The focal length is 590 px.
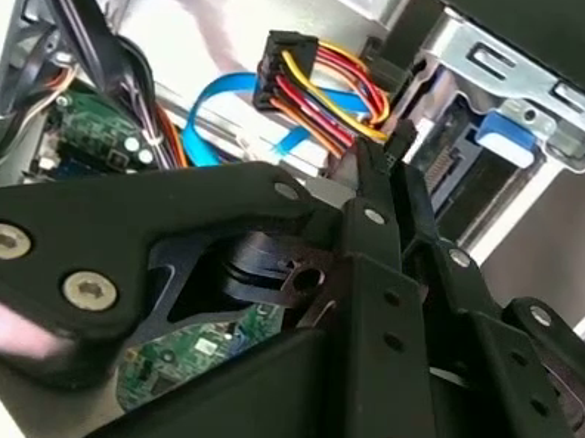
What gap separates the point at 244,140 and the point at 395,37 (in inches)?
7.16

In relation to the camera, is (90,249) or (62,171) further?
(62,171)

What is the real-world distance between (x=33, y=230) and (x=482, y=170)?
0.134 m

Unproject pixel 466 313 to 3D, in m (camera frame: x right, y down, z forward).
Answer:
(0.032, 0.018, 0.106)

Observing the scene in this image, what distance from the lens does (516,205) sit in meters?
0.178

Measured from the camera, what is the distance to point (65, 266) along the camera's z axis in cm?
7.6

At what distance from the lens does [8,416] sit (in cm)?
6.8

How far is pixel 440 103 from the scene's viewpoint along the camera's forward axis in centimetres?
17.9

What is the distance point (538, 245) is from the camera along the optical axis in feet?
0.882

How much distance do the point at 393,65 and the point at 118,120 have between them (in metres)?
0.223

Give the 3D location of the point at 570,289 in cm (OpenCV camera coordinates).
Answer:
(11.2, 2.9, 22.7)

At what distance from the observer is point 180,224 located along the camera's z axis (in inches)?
3.70

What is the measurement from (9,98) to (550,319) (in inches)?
9.36

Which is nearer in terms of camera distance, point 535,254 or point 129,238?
point 129,238

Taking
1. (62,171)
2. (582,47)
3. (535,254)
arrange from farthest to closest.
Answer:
(62,171) → (535,254) → (582,47)

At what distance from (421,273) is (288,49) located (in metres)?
0.085

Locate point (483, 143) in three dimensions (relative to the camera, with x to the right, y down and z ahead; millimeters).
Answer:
(54, -21, 163)

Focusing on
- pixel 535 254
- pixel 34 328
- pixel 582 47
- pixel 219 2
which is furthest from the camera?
pixel 219 2

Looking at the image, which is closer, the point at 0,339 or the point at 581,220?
the point at 0,339

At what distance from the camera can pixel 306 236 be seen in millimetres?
118

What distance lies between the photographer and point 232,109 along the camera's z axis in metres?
0.325

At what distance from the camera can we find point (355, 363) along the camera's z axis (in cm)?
7.7

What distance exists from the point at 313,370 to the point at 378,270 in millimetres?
24
